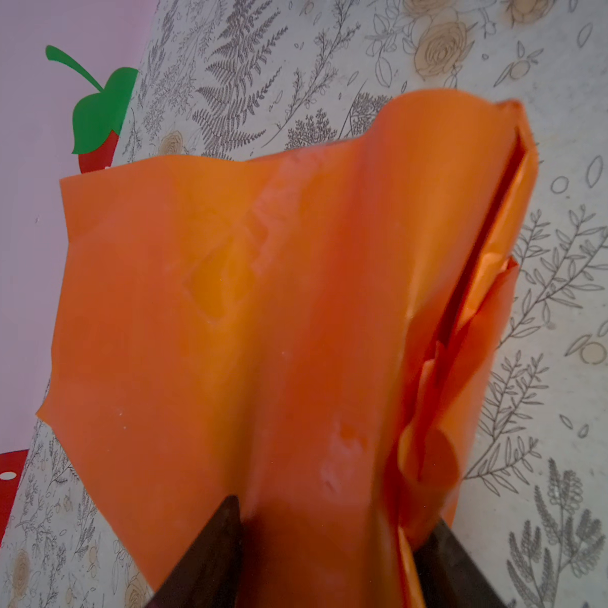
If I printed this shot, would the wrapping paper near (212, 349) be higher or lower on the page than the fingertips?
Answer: Higher.
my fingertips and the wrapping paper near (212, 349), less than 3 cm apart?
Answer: No.
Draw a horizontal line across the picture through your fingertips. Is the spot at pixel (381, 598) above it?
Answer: No.
